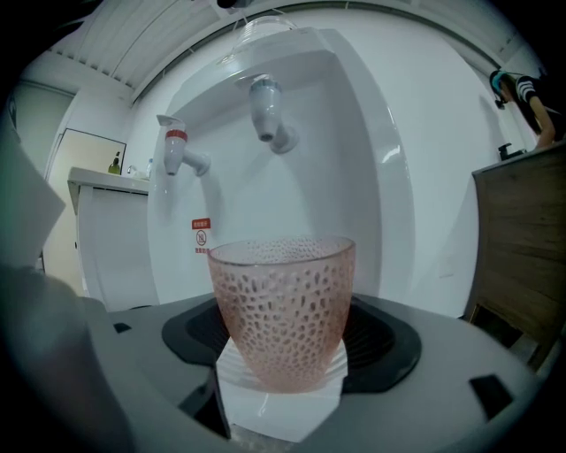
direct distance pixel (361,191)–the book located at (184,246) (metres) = no book visible
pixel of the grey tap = (268,117)
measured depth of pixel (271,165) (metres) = 0.123
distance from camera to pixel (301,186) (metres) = 0.114
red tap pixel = (179,152)
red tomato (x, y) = no red tomato in this image
